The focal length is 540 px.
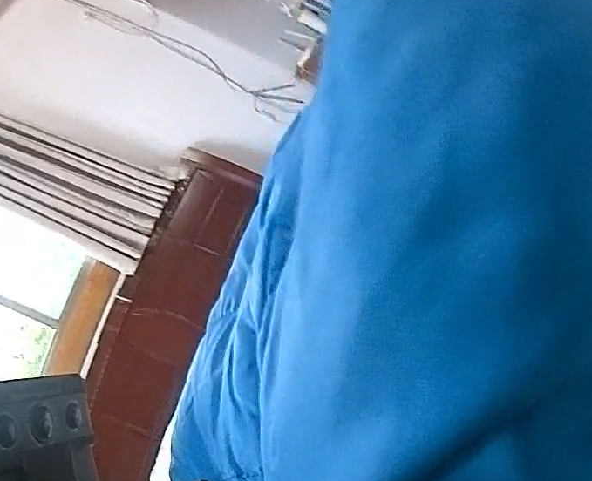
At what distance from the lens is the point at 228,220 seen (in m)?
2.66

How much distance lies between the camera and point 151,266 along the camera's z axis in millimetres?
2536

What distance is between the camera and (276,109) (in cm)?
297.3

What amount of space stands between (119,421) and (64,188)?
114.1 centimetres

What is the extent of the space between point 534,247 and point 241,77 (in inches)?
121.10

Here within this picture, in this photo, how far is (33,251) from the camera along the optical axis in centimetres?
247.3

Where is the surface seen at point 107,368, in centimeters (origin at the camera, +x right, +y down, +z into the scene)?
(-90.6, 54.6, 240.3)

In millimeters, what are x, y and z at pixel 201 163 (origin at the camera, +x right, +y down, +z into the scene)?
(-478, -401, 2694)

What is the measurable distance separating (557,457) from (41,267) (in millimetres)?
2741

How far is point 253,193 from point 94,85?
1.11 meters

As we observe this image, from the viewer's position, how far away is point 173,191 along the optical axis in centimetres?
263.6

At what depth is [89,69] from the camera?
2.75 metres

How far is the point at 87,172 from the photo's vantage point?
2529 millimetres

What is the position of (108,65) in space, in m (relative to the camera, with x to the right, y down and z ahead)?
(-1.060, -1.011, 2.783)

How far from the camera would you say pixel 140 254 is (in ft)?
8.27

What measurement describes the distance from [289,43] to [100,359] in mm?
1995

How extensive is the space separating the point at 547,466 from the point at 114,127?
294.7 centimetres

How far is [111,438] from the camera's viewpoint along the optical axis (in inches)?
92.02
